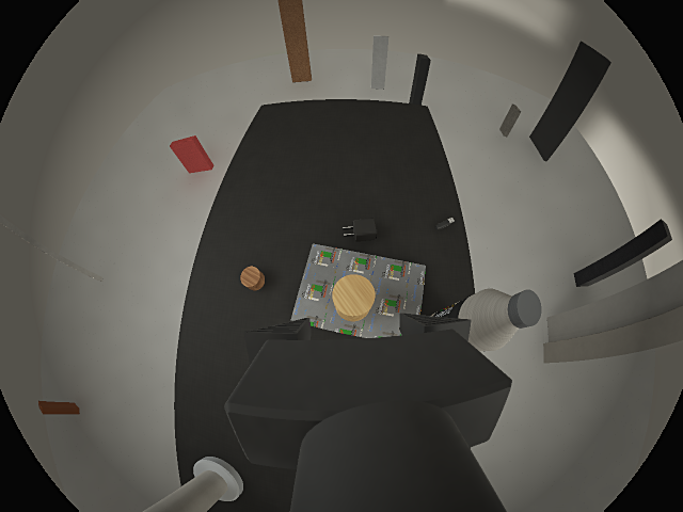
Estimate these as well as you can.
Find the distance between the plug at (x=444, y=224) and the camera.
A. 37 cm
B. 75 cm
A
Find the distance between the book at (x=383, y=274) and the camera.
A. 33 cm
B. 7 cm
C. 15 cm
A
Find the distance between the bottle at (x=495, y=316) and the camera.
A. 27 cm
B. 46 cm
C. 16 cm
C
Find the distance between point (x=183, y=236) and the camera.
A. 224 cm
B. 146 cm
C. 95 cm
B
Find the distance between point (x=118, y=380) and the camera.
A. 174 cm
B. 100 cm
B
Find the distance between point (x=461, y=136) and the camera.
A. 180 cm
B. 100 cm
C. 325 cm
A
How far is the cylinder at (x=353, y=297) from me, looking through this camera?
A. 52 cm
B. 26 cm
B
